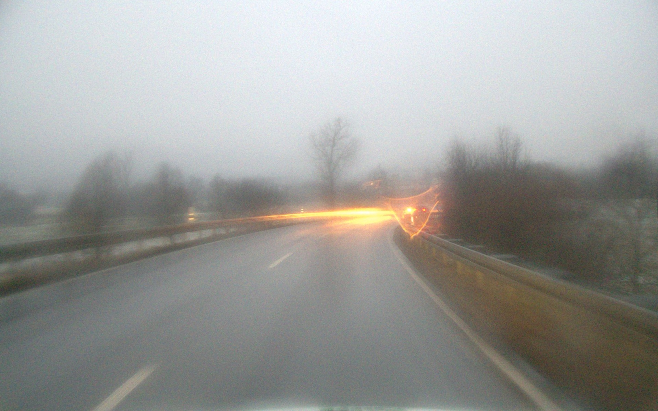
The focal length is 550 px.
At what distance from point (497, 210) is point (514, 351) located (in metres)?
17.9

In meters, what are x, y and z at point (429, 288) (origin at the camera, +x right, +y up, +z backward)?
(1.78, -1.55, -10.40)

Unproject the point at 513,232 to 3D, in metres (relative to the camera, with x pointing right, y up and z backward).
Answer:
(7.69, -1.24, -23.83)

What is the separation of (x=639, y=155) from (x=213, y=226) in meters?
17.5

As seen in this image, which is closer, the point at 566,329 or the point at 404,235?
the point at 566,329

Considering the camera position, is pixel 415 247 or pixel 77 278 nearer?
pixel 77 278

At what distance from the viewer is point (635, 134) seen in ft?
70.9

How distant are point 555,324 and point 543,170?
17.6 m

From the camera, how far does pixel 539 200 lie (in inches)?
918

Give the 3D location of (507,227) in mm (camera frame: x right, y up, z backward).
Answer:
(7343, -1041, -23439)

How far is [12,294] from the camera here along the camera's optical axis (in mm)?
8811

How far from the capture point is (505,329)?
7.15 meters

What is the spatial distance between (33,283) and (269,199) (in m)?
51.4

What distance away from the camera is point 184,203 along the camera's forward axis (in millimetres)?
20159

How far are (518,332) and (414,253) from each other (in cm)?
1119

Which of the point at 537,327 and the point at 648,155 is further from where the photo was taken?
the point at 648,155

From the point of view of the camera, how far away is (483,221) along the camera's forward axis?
24563 millimetres

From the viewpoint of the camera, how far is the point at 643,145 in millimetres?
22506

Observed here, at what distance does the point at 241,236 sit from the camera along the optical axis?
24519mm

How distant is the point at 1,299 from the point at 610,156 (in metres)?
23.1

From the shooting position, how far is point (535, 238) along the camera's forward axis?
75.7 ft

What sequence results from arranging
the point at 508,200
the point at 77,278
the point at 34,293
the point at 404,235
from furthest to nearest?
1. the point at 508,200
2. the point at 404,235
3. the point at 77,278
4. the point at 34,293

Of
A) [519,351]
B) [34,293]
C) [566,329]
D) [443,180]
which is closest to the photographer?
[519,351]
